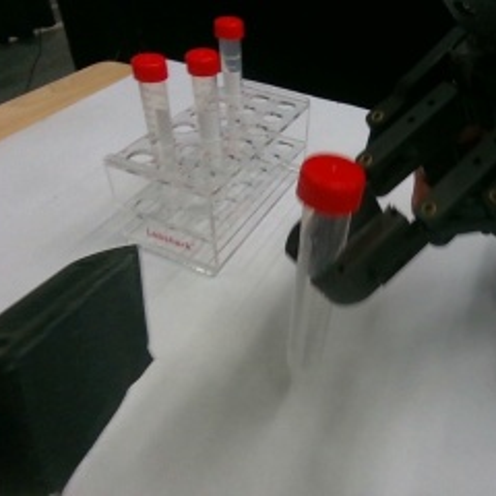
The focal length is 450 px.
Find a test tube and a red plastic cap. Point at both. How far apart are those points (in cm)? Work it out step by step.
Test tube: pixel (149, 63), depth ≈ 27.2 cm
Red plastic cap: pixel (333, 174), depth ≈ 14.1 cm
Difference across the image ≈ 14.0 cm
Depth difference = 27.2 − 14.1 = 13.1 cm
Distance = √(difference across the image² + depth difference²) = √(14.0² + 13.1²) = 19.2 cm
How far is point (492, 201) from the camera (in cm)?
14.9
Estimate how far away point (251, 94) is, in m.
0.38
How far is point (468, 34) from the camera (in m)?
0.18
